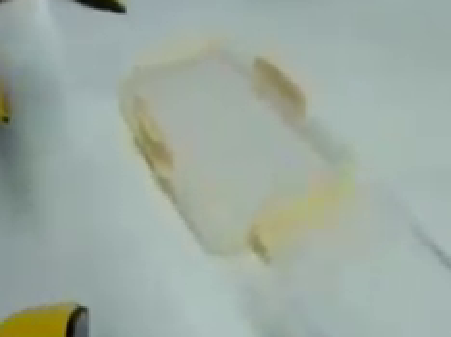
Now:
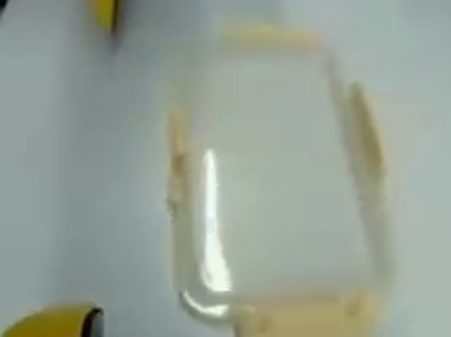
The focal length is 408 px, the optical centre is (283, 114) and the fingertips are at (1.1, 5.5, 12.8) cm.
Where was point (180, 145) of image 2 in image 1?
[154, 137]
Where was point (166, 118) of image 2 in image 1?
[129, 131]
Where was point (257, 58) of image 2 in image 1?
[172, 72]
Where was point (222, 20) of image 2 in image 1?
[133, 59]
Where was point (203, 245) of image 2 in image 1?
[198, 202]
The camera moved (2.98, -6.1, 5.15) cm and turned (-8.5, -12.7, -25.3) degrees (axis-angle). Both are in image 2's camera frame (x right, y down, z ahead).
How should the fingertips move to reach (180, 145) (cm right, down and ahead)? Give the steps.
Match in image 1: (154, 137)
Lens distortion: small
With the camera's turn undone = (154, 137) rotated by (8.5, 12.7, 25.3) degrees = (260, 42)
Shift in y = 42 - 145 = -103 px
Pixels from centre = 42 - 114 = -72 px
Depth = (focal length * move down - pixels from centre * move ahead) / shift = (408 * (-6.1) - (-72) * 5.15) / (-103) = (-2488.8 - (-370.8)) / (-103) = -2118 / (-103) = 20.6 cm
Right of the camera ≈ -5.4 cm
Down from the camera ≈ 1.6 cm
Offset = (right, down, depth) - fingertips = (-5.4, 1.6, 20.6) - (1.1, 5.5, 12.8) = (-6.5, -3.9, 7.8) cm
If I closed now, would that point be between the fingertips? no
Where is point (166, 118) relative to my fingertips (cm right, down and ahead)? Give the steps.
Match in image 1: (129, 131)
Lens distortion: small
With the camera's turn undone = (129, 131) rotated by (8.5, 12.7, 25.3) degrees = (242, 27)
Shift in y = 27 - 118 = -91 px
Pixels from centre = 27 - 114 = -87 px
Depth = (focal length * move down - pixels from centre * move ahead) / shift = (408 * (-6.1) - (-87) * 5.15) / (-91) = (-2488.8 - (-448.05)) / (-91) = -2040.75 / (-91) = 22.4 cm
Right of the camera ≈ -6.6 cm
Down from the camera ≈ 0.2 cm
Offset = (right, down, depth) - fingertips = (-6.6, 0.2, 22.4) - (1.1, 5.5, 12.8) = (-7.7, -5.3, 9.6) cm
If I closed now, would that point be between the fingertips? no
